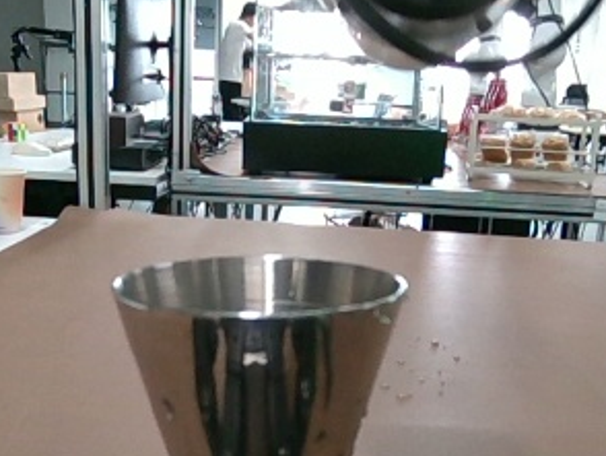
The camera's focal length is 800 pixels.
The image puts the jigger at (258,430) at a depth of 121 mm.
Comparing the spot at pixel (600,197) and the spot at pixel (184,382), the more distant object is the spot at pixel (600,197).
The depth of the spot at pixel (376,174) is 1953 mm.
The image puts the spot at pixel (248,153) at a depth of 1933 mm.
The spot at pixel (203,362) has a depth from the camera of 119 mm.
distance from the spot at pixel (19,234) to the jigger at (258,430) is roughly 1134 mm
